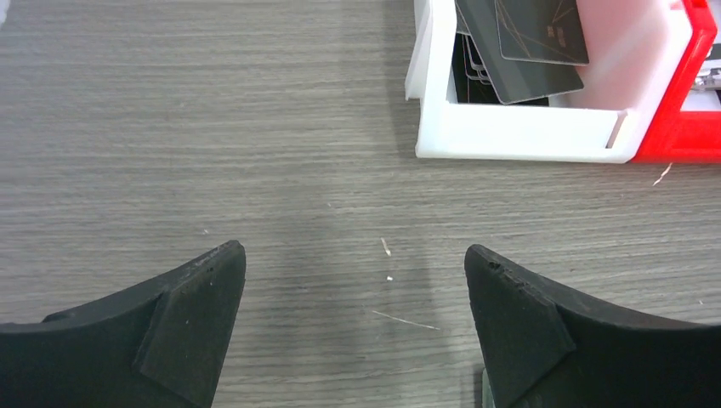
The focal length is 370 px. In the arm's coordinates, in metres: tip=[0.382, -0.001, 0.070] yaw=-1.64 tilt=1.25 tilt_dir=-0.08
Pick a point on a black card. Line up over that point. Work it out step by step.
Black card: at (539, 23)
Where the gripper would land: (351, 275)
Offset right in the image ≈ 0.112 m
Offset up in the image ≈ 0.147 m
Image right, in the arm's axes = (cos(yaw), sin(yaw)) = (cos(-1.64), sin(-1.64)) = (-0.069, -0.998)
Image up, in the arm's axes = (-sin(yaw), cos(yaw)) = (0.998, -0.069)
Move = offset right * image right + offset up * image up = 0.112 * (-0.069, -0.998) + 0.147 * (0.998, -0.069) = (0.139, -0.122) m
Target = tip + move = (0.382, -0.001) + (0.139, -0.122) = (0.521, -0.123) m
Length of the move = sqrt(0.139^2 + (-0.122)^2) = 0.185 m
Lined up to begin with (within 0.02 m)? 0.185 >= 0.02, so no
